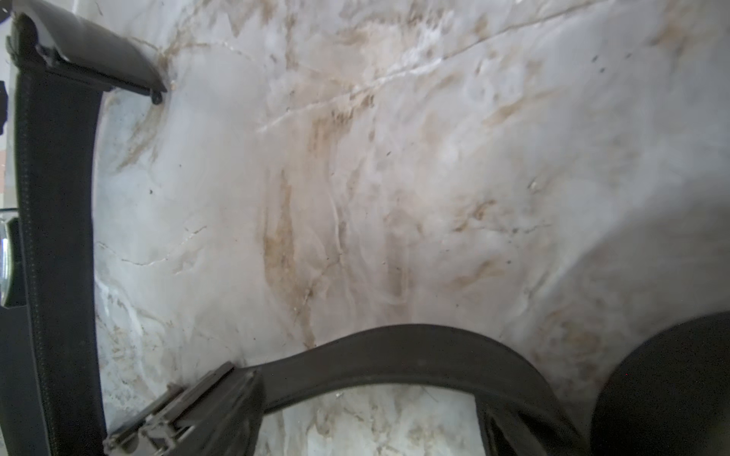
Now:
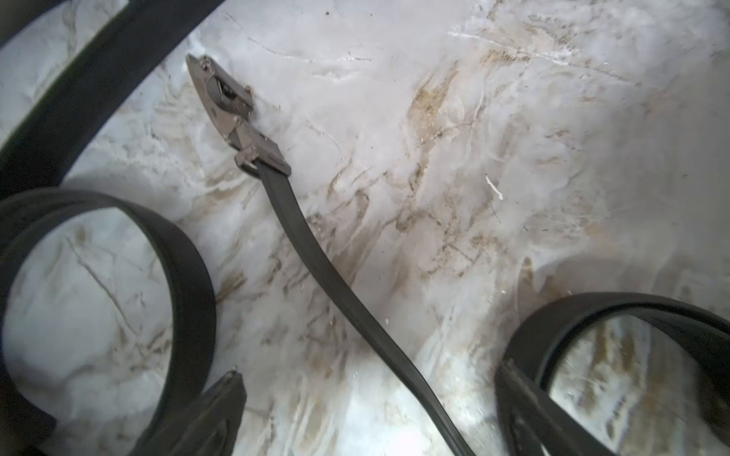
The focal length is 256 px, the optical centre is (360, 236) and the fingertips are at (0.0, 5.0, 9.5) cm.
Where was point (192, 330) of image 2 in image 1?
out of view
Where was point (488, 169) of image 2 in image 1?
[388, 321]
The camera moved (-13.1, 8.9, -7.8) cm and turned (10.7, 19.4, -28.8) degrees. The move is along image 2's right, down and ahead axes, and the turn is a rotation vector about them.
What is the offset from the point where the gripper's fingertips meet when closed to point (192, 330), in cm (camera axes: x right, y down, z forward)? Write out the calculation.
Same point in image 1: out of view, so can't triangulate
Estimated depth ≈ 14.4 cm
Right of the camera ≈ -9.5 cm
Down from the camera ≈ 4.9 cm
From the fingertips = (right, down, depth) − fingertips = (-9.5, 4.9, 14.4) − (0.0, 5.0, 9.5) = (-9.5, -0.1, 4.9) cm
Between the fingers? no
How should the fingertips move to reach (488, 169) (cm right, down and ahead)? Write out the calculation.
Same point in image 1: (388, 321)
Lens distortion: small
Without the rotation = (388, 321) rotated by (-10.7, -19.4, 28.8) degrees = (237, 363)
Parallax in x = 237 − 488 = -251 px
Pixels from centre = 237 − 360 = -123 px
Depth = (focal length × move right − pixels from centre × move ahead) ÷ parallax = (256 × (-13.1) − (-123) × (-7.8)) ÷ (-251) = (-3353.6 − 959.4) ÷ (-251) = -4313 ÷ (-251) = 17.2 cm
Right of the camera ≈ 8.6 cm
Down from the camera ≈ -4.3 cm
From the fingertips = (right, down, depth) − fingertips = (8.6, -4.3, 17.2) − (0.0, 5.0, 9.5) = (8.6, -9.3, 7.7) cm
Between the fingers? no
